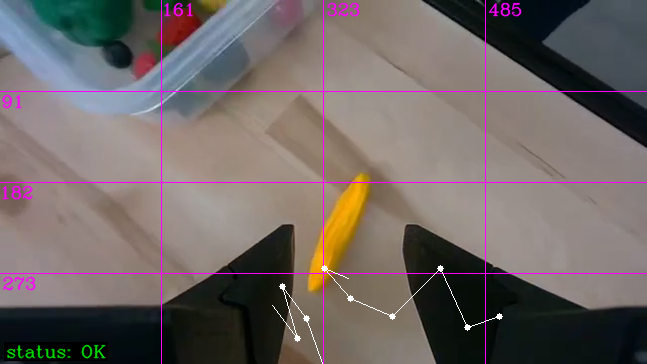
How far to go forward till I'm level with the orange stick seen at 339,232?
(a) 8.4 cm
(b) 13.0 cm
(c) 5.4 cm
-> c
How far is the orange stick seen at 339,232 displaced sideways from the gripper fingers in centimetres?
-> 0.3 cm to the left.
